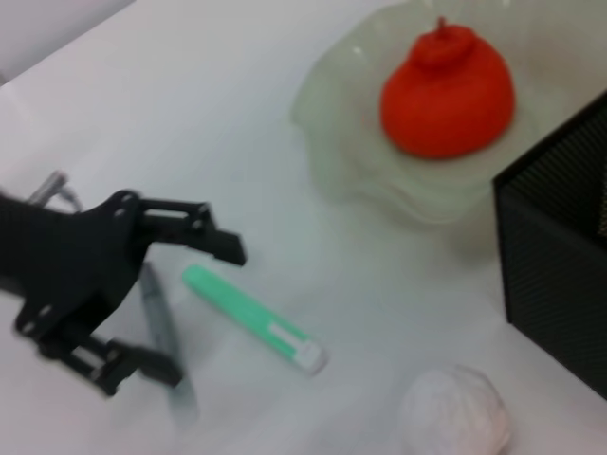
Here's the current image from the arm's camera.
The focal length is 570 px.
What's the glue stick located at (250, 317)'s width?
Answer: roughly 1.7 cm
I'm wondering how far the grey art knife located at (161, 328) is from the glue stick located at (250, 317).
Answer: Somewhere around 6.1 cm.
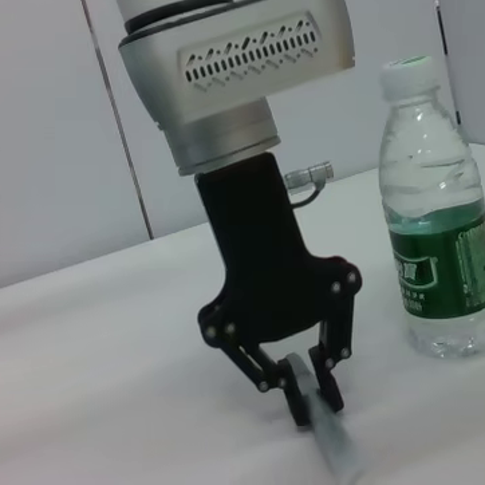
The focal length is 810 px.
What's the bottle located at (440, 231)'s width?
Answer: roughly 6.0 cm
